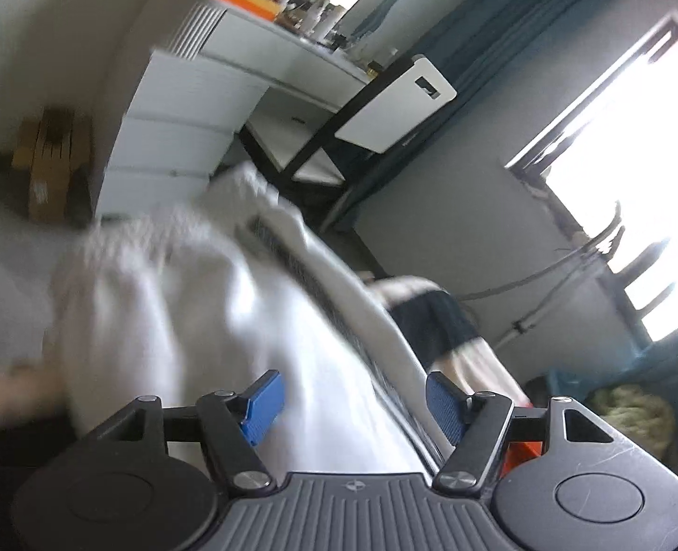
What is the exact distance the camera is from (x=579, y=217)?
1390 millimetres

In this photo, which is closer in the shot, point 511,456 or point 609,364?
point 511,456

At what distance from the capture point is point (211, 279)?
21.4 centimetres

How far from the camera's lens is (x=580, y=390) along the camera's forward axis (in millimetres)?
1133

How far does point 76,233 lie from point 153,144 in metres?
0.426

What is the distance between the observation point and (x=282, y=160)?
1.097 meters

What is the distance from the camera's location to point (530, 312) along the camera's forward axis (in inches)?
51.38

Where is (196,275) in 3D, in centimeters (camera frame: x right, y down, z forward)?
(-9.2, -0.1, 21.5)

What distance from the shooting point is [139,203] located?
94.9cm

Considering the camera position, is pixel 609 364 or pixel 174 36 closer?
pixel 174 36

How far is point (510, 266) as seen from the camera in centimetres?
145.6

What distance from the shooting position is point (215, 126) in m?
0.900

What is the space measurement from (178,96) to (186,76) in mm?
57

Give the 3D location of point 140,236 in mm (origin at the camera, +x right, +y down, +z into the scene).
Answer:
(-140, -29, 219)

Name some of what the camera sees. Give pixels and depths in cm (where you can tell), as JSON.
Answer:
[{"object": "white garment", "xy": [174, 305], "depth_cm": 19.5}, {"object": "dark patterned band", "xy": [315, 286]}, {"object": "bright window", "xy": [644, 164]}]

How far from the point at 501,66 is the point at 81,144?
5.838 ft

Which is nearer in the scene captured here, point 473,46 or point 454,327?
point 454,327

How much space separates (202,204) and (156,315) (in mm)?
129
